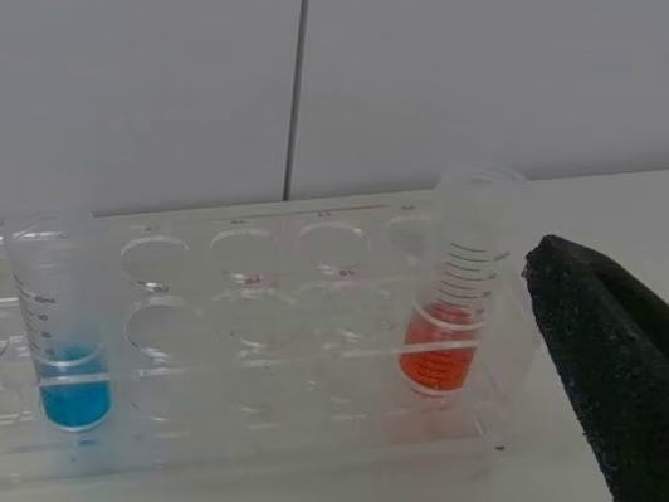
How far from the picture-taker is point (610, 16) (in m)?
0.471

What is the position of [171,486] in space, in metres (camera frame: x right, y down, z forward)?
(-0.069, 0.101, 0.338)

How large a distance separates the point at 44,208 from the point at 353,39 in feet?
0.622

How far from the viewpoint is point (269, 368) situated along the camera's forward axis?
355 millimetres

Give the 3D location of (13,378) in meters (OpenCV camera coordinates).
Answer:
(-0.135, 0.054, 0.324)

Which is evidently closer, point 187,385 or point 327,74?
point 187,385

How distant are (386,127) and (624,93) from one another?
13.8 centimetres

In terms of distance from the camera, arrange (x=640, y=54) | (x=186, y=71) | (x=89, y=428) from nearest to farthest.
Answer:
(x=89, y=428)
(x=186, y=71)
(x=640, y=54)

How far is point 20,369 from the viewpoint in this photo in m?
0.326

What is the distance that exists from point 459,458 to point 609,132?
24.6 cm

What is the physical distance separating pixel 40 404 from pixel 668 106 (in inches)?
15.65

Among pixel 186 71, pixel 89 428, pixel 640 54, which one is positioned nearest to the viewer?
pixel 89 428

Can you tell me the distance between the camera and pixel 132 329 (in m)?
0.356

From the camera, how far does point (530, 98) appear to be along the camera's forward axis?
49.3cm

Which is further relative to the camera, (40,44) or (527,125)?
(527,125)

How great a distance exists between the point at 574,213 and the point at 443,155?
0.280ft

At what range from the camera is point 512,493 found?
361 millimetres

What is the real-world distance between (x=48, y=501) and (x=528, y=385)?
229 millimetres

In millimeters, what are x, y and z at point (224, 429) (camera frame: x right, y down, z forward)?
(-49, 79, 354)

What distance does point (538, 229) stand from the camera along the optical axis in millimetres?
506

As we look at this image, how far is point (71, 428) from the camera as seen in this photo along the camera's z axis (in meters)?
0.330

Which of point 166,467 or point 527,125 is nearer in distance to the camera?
point 166,467

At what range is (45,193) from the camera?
1.423ft
